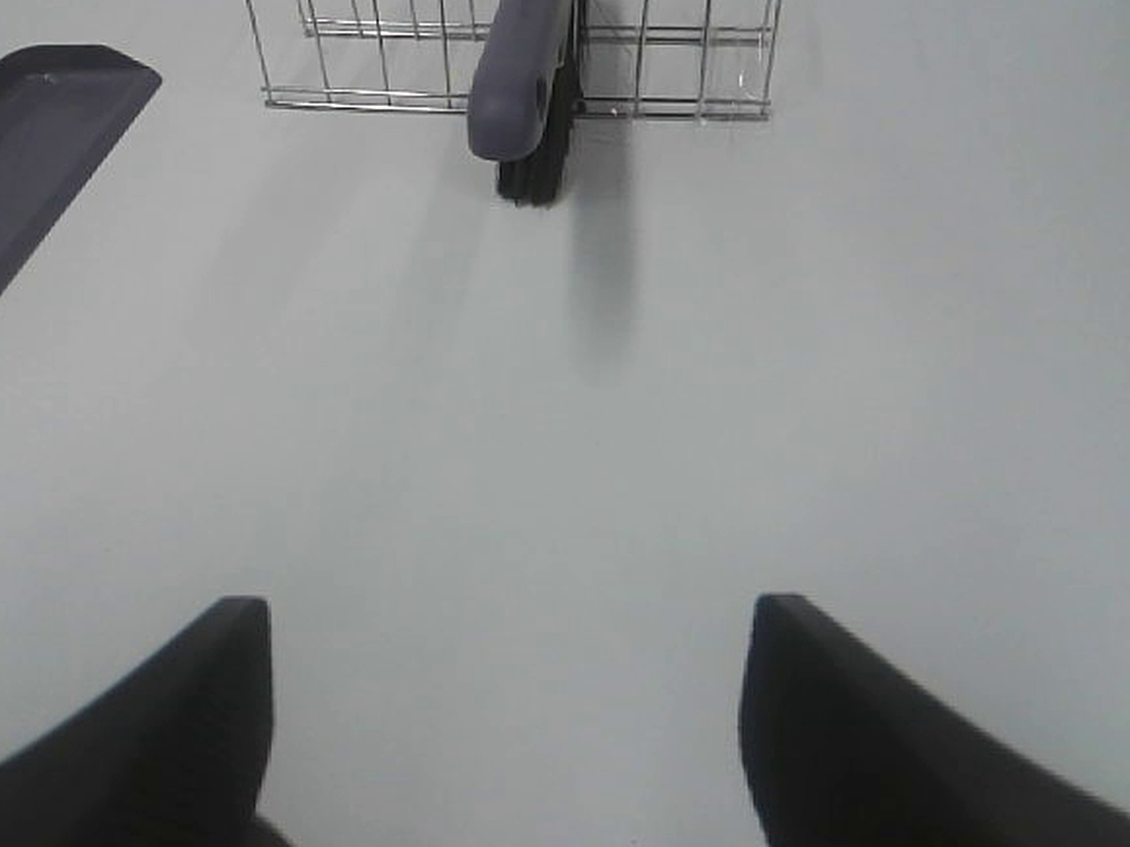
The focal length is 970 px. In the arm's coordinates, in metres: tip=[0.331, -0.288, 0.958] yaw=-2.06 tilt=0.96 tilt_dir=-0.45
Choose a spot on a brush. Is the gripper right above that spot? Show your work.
Brush: pixel (524, 77)
Spot straight below the gripper: below the picture
Gap right in the picture ~ 0.005 m
Gap up in the picture ~ 0.267 m
Picture right, in the arm's axes = (cos(yaw), sin(yaw)) = (cos(-2.06), sin(-2.06)) = (-0.470, -0.883)
Picture up, in the arm's axes = (-sin(yaw), cos(yaw)) = (0.883, -0.470)
Move = gap right * picture right + gap up * picture up = 0.005 * (-0.470, -0.883) + 0.267 * (0.883, -0.470) = (0.233, -0.130) m
Target = tip + move = (0.331, -0.288) + (0.233, -0.130) = (0.564, -0.418) m
Length of the move = sqrt(0.233**2 + (-0.130)**2) = 0.267 m
Lined up (within 0.02 m)? 0.267 >= 0.02, so no
